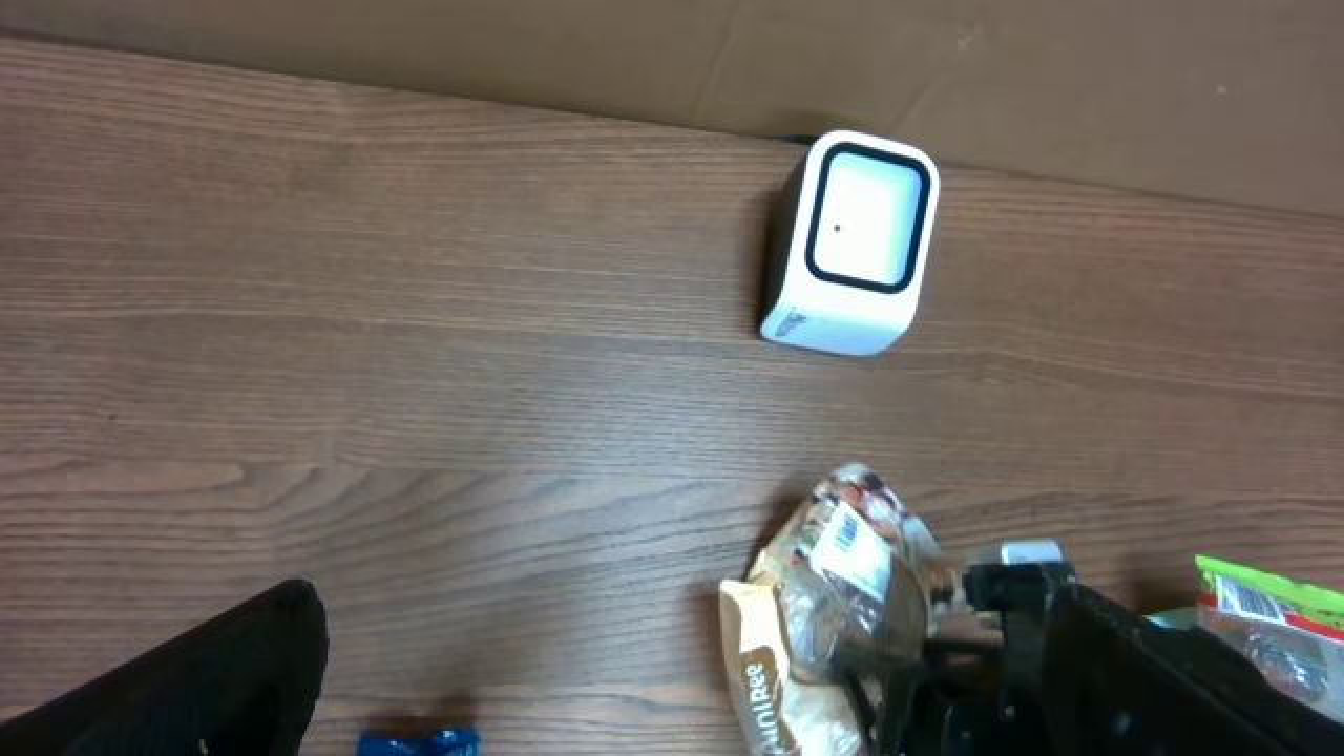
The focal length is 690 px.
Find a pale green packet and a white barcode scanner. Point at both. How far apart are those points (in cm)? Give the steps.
Pale green packet: at (1275, 616), depth ≈ 41.1 cm
White barcode scanner: at (862, 190), depth ≈ 41.6 cm
Offset across the image ≈ 36.2 cm
Depth offset = 41.6 - 41.1 = 0.5 cm
Distance = sqrt(offset across the image^2 + depth offset^2) = sqrt(36.2^2 + 0.5^2) = 36.2 cm
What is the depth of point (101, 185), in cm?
40.3
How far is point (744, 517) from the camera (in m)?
0.44
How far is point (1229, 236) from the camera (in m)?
0.58
